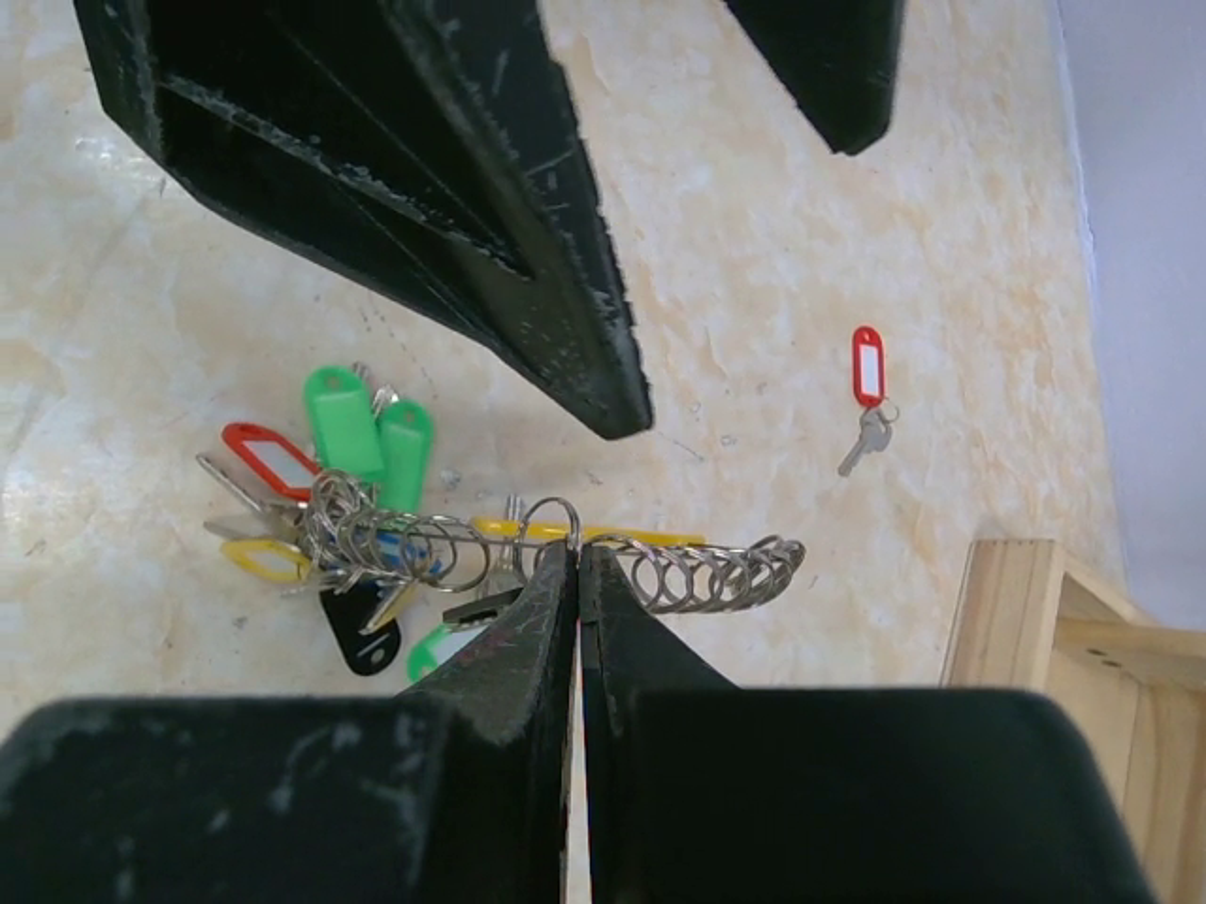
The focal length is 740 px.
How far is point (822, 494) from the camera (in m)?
0.400
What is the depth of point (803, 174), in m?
0.420
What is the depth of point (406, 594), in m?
0.274
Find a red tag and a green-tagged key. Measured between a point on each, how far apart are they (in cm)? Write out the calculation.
Red tag: at (869, 347), depth ≈ 43.0 cm
Green-tagged key: at (342, 422), depth ≈ 26.2 cm
Gap across the image ≈ 25.4 cm
Depth gap = 43.0 - 26.2 = 16.8 cm
Distance = √(gap across the image² + depth gap²) = √(25.4² + 16.8²) = 30.5 cm
